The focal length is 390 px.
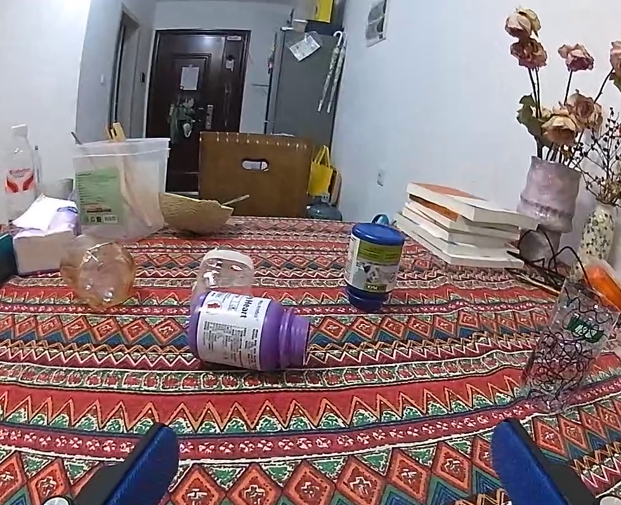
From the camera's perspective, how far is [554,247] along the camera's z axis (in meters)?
0.739

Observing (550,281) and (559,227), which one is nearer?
(550,281)

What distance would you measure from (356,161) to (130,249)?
7.168 feet

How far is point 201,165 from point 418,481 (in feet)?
4.038

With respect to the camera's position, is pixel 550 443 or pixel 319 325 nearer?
pixel 550 443

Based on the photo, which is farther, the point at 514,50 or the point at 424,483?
the point at 514,50

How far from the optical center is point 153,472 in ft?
0.286

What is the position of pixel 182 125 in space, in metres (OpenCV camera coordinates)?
(-1.600, -1.631, 4.560)

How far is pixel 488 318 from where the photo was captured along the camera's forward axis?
0.481 metres

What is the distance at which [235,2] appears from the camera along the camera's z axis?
407.8 centimetres

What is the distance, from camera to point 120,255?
0.405m

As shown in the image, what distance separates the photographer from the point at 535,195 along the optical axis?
73.8cm

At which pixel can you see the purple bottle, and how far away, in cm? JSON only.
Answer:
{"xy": [245, 330], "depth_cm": 30.4}

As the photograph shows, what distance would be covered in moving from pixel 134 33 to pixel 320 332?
4.340 metres

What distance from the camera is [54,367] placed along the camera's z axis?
29.3 centimetres

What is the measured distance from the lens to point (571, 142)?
57.1 cm

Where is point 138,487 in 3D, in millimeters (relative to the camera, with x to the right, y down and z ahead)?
(-45, 56, 78)

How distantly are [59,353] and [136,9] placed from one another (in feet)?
13.926
